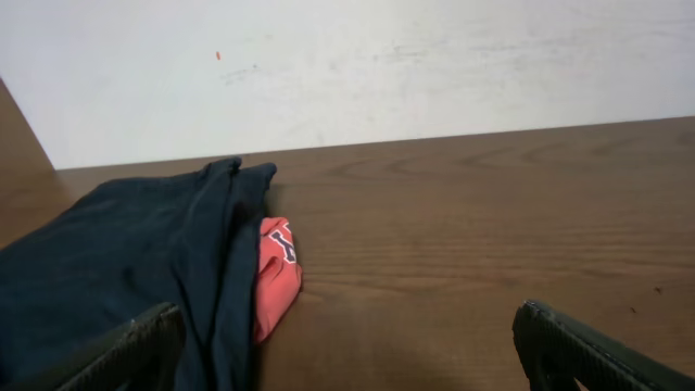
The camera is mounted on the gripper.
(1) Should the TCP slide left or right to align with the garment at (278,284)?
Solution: left
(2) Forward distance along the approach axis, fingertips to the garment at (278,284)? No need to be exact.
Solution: 17 centimetres
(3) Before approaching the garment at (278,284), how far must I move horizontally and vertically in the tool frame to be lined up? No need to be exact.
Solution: left: 6 centimetres, down: 13 centimetres
